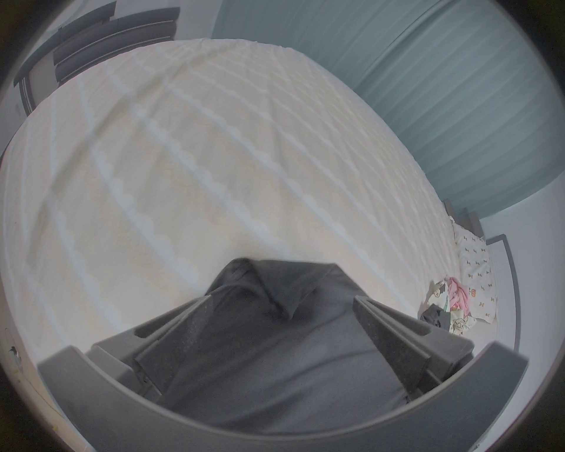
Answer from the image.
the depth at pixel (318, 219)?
Pixel (318, 219) has a depth from the camera of 19.3 cm.
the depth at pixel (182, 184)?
Pixel (182, 184) has a depth from the camera of 13.5 cm.
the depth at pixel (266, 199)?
Pixel (266, 199) has a depth from the camera of 17.0 cm.
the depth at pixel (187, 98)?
Pixel (187, 98) has a depth from the camera of 17.0 cm.
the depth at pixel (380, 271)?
Pixel (380, 271) has a depth from the camera of 21.7 cm.
